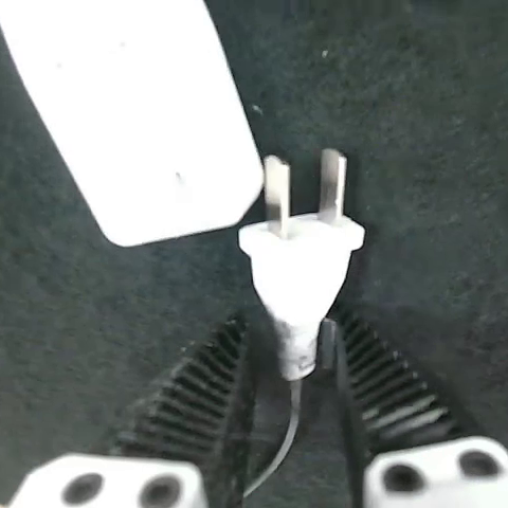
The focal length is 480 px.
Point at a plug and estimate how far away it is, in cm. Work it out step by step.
Position in the image: (297, 259)
Opposite edges: (252, 276), (361, 247)
Size in pixels = √((361 - 252)² + (276 - 247)²) = 113 px
Real size ≈ 2.4 cm
Depth = focal length · real size / size in pixels = 480 · 2.4 / 113 = 10.2 cm
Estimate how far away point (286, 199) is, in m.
0.10
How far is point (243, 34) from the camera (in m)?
0.09
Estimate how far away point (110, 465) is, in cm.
7.3
